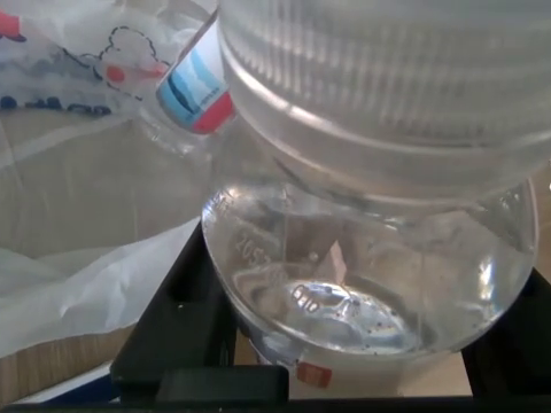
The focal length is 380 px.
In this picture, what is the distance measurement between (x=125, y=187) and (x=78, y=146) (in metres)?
0.041

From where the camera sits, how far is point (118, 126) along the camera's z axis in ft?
0.978

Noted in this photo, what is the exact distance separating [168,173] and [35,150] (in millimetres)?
90

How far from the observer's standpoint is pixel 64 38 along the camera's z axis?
0.906 feet

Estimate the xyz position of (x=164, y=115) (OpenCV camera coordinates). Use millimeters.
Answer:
(-85, -71, 298)

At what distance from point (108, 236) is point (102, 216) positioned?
0.60 inches

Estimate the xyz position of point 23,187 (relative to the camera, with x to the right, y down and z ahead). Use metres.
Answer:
(-0.153, -0.012, 0.238)

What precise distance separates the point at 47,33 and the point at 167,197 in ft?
0.449

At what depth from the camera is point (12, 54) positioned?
25.2 cm

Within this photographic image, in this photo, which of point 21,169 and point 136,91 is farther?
point 136,91

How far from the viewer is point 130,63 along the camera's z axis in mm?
318

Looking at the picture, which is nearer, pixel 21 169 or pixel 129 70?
pixel 21 169

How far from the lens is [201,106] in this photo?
271mm

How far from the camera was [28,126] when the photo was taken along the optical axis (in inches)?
9.99

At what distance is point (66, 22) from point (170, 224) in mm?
161

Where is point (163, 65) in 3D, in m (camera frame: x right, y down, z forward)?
(-0.096, -0.123, 0.332)

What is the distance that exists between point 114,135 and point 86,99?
3.2 centimetres

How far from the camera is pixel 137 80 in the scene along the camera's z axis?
0.320m

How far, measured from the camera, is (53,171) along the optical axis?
25.4cm

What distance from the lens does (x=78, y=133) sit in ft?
0.901
